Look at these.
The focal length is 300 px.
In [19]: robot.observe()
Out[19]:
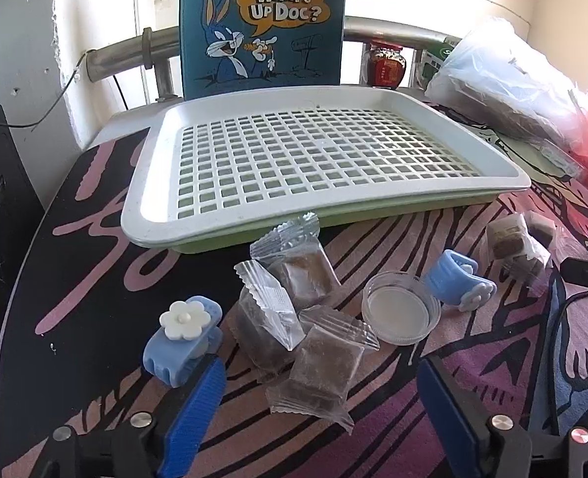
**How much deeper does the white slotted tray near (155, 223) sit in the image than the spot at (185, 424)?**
About 78mm

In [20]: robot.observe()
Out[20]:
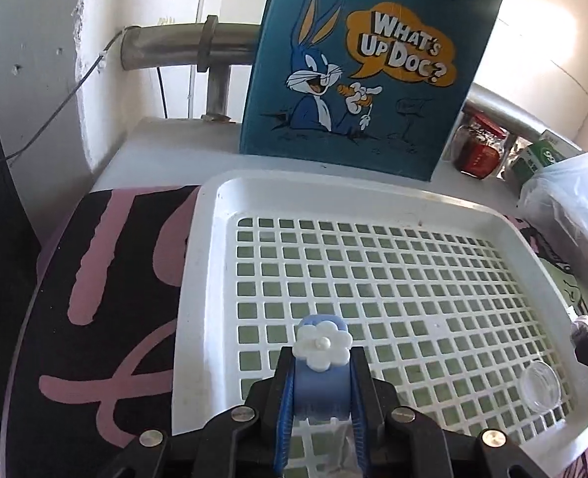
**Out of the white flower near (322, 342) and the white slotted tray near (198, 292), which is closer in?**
The white flower

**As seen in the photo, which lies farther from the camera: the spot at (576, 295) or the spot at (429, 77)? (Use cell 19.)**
The spot at (429, 77)

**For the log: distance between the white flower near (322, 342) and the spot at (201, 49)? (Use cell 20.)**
About 373mm

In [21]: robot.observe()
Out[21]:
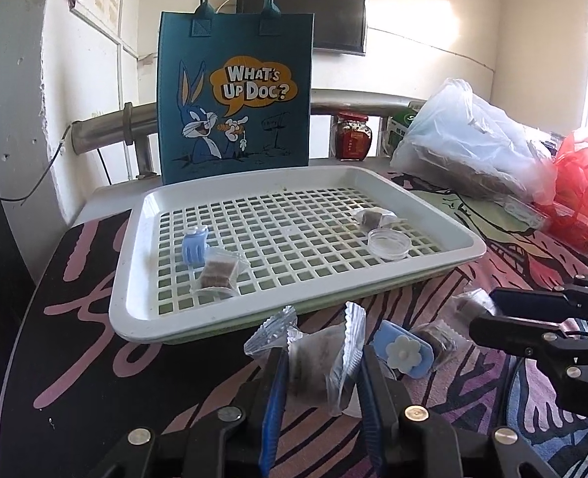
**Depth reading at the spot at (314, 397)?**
About 106mm

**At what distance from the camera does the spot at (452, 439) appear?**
About 57mm

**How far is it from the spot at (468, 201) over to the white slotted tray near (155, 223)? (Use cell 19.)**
About 224mm

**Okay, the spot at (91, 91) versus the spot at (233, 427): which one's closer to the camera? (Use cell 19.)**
The spot at (233, 427)

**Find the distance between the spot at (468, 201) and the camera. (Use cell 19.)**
About 216mm

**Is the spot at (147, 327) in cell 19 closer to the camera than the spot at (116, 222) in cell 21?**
Yes

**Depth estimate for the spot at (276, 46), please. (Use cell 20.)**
About 266mm

